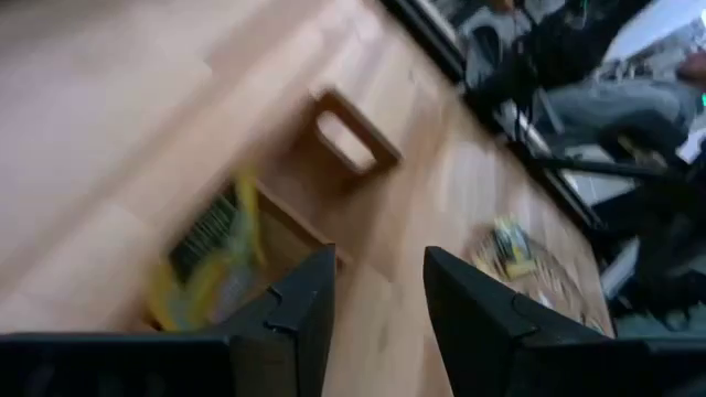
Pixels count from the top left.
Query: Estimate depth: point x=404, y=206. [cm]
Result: The camera is 32.3 cm from point x=404, y=206.
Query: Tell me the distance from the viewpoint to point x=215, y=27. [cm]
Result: Looks like 26.0 cm.
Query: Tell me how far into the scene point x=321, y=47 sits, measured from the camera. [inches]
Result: It's 13.5 in away.
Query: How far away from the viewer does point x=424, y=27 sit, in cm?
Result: 51.2 cm.
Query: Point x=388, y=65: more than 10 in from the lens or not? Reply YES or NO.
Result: YES
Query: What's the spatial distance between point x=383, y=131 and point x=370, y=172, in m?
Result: Somewhere around 0.125 m.
